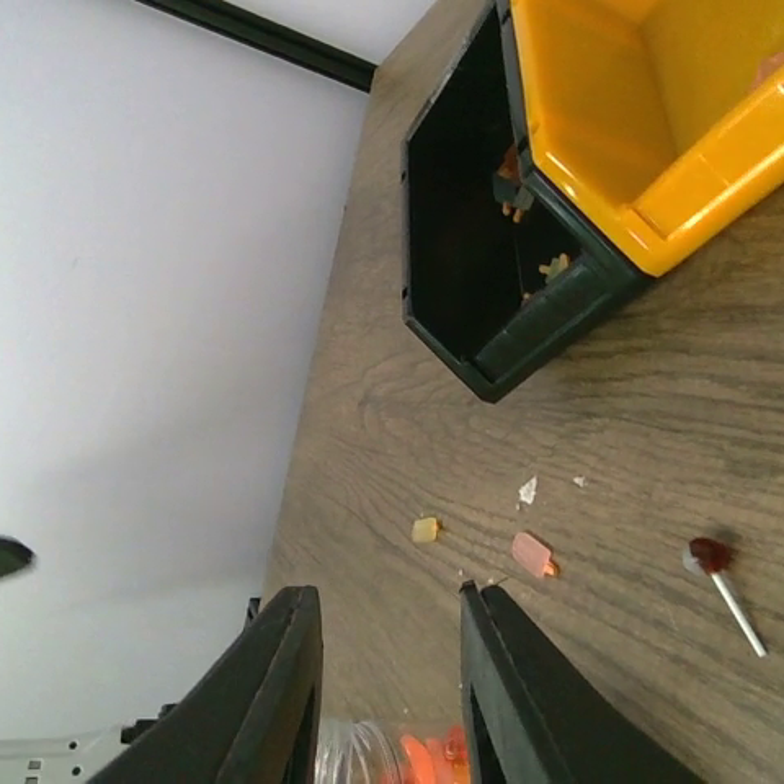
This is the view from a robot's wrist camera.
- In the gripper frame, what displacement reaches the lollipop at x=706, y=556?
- right: 114 mm; down: 77 mm; forward: 110 mm
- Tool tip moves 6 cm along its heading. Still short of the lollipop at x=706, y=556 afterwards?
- yep
